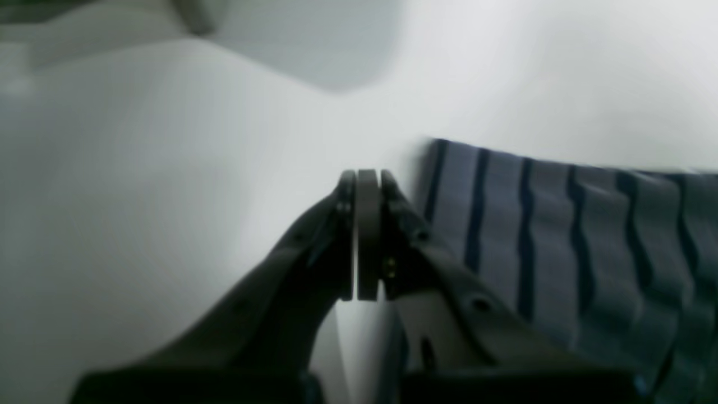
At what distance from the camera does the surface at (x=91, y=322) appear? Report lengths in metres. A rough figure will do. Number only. 0.16
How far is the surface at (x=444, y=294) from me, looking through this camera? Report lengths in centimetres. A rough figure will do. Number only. 7
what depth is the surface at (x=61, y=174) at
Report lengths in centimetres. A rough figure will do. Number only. 20
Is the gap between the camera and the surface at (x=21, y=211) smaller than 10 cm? No
